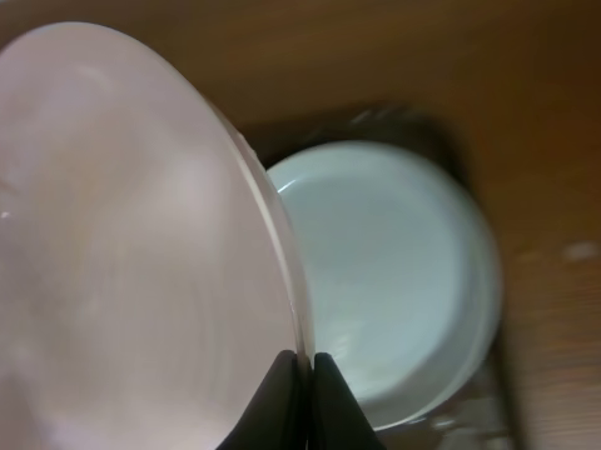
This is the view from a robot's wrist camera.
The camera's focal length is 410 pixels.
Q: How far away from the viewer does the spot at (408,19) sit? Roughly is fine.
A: 13 inches
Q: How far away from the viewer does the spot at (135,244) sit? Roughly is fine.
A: 5 inches
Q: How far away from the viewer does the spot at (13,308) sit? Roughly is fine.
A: 5 inches
